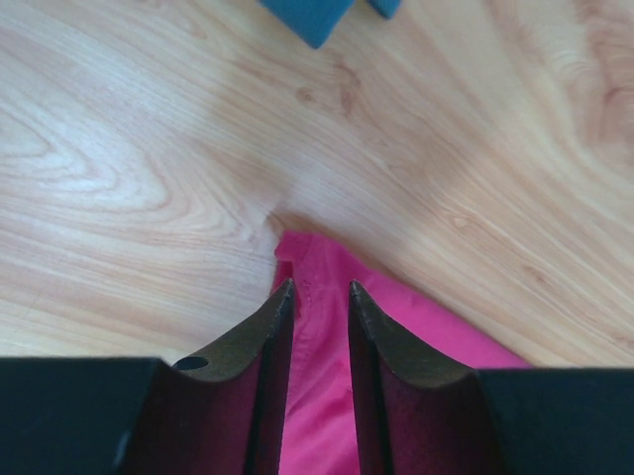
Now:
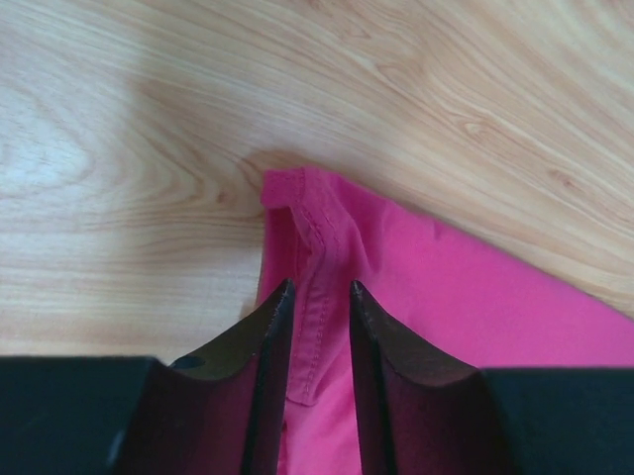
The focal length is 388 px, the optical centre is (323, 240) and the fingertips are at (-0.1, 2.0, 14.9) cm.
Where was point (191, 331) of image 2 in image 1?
[206, 332]
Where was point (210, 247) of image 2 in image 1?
[236, 273]
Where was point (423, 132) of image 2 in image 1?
[418, 219]
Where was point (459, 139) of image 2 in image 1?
[447, 228]
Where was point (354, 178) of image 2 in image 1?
[357, 244]
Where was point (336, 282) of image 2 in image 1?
[321, 329]
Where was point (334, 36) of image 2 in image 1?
[359, 141]
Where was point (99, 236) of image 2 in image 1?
[160, 249]
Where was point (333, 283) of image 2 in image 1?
[318, 330]
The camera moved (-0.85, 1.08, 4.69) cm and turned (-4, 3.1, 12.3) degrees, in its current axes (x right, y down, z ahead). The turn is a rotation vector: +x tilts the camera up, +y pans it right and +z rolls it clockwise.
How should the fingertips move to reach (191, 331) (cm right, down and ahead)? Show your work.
Match in image 1: (206, 332)
Lens distortion: small
With the camera's turn undone = (206, 332) rotated by (4, -3.1, -12.3) degrees = (205, 330)
Parallax in x = 205 − 191 = 14 px
Pixels from centre = 205 − 323 = -118 px
Depth = (focal length × move right − pixels from centre × move ahead) / parallax = (388 × (-0.85) − (-118) × 4.69) / 14 = (-329.8 − (-553.42)) / 14 = 223.62 / 14 = 16.0 cm
Right of the camera = (x − centre x) × depth / focal length = (191 − 323) × 16.0 / 388 = -5.4 cm
Down from the camera = (y − centre y) × depth / focal length = (331 − 240) × 16.0 / 388 = 3.8 cm
Offset = (right, down, depth) − fingertips = (-5.4, 3.8, 16.0) − (-0.1, 2.0, 14.9) = (-5.3, 1.8, 1.1) cm
Between the fingers? no
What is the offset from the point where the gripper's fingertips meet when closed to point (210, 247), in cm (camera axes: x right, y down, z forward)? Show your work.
Match in image 1: (236, 273)
Lens distortion: small
With the camera's turn undone = (236, 273) rotated by (4, -3.1, -12.3) degrees = (221, 266)
Parallax in y = 266 − 247 = 19 px
Pixels from centre = 266 − 240 = 26 px
Depth = (focal length × move down − pixels from centre × move ahead) / parallax = (388 × 1.08 − 26 × 4.69) / 19 = (419.04 − 121.94) / 19 = 297.1 / 19 = 15.6 cm
Right of the camera = (x − centre x) × depth / focal length = (210 − 323) × 15.6 / 388 = -4.5 cm
Down from the camera = (y − centre y) × depth / focal length = (247 − 240) × 15.6 / 388 = 0.3 cm
Offset = (right, down, depth) − fingertips = (-4.5, 0.3, 15.6) − (-0.1, 2.0, 14.9) = (-4.4, -1.7, 0.7) cm
Between the fingers? no
